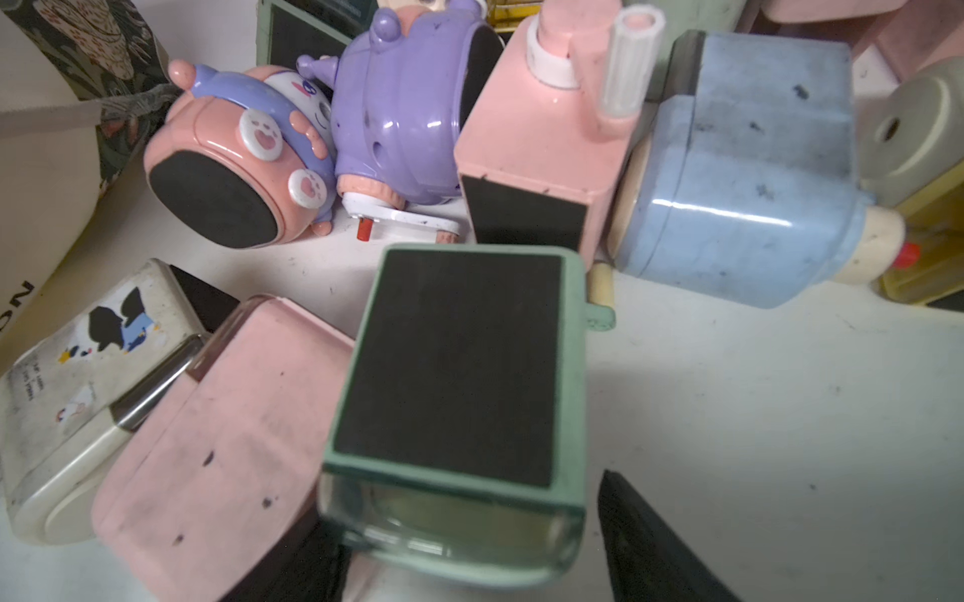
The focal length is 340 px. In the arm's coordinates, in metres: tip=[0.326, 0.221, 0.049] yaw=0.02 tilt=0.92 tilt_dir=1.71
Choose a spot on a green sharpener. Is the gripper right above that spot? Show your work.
Green sharpener: pixel (458, 374)
Spot straight below the gripper: (481, 490)
Offset right in the picture: about 0.000 m
Offset up in the picture: about 0.020 m
Picture right, in the arm's axes = (cos(yaw), sin(yaw)) = (cos(0.02), sin(0.02)) = (1.000, 0.020)
Picture up, in the arm's axes = (-sin(yaw), cos(yaw)) = (-0.020, 1.000)
Move = offset right * picture right + offset up * picture up = 0.000 * (1.000, 0.020) + 0.020 * (-0.020, 1.000) = (0.000, 0.020) m
Target = tip + move = (0.326, 0.221) + (0.000, 0.020) = (0.326, 0.241) m
Distance to move = sqrt(0.000^2 + 0.020^2) = 0.02000 m
Lined up (within 0.02 m)? 0.02000 >= 0.02, so no
